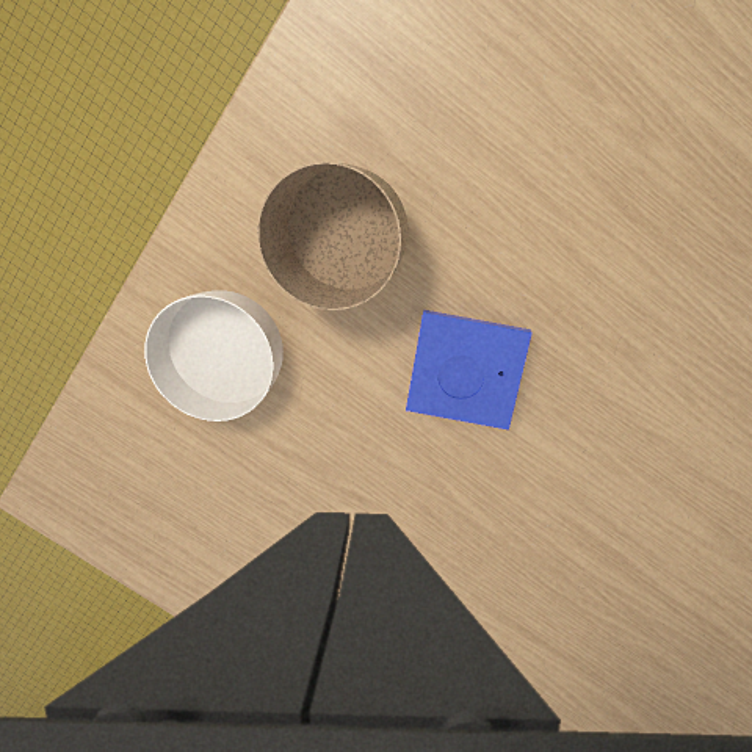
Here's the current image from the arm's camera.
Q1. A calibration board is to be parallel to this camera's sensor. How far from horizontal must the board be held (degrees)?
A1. ~20 degrees

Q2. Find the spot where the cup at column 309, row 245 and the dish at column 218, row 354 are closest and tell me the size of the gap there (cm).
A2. ~4.5 centimetres

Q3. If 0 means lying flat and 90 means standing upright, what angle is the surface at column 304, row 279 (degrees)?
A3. ~87 degrees

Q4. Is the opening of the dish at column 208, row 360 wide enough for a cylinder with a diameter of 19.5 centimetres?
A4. No

